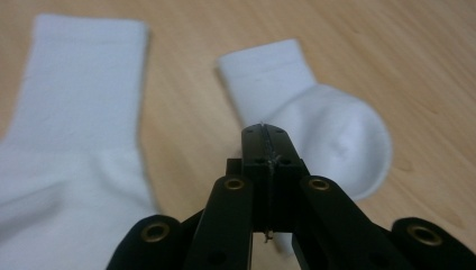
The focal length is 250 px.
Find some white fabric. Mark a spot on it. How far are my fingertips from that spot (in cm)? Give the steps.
Where the fingertips would meet: at (256, 149), depth ≈ 11.2 cm
White fabric: at (335, 126), depth ≈ 15.1 cm
Forward = object depth - fingertip depth = 15.1 - 11.2 = 3.9 cm
Right of the fingertips ≈ 5.1 cm
Down from the fingertips ≈ -1.2 cm
Distance = √(forward² + right² + down²) = √(3.9² + 5.1² + (-1.2)²) = 6.5 cm
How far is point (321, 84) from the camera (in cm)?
18.1
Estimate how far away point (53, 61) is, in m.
0.161
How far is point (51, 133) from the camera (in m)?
0.146
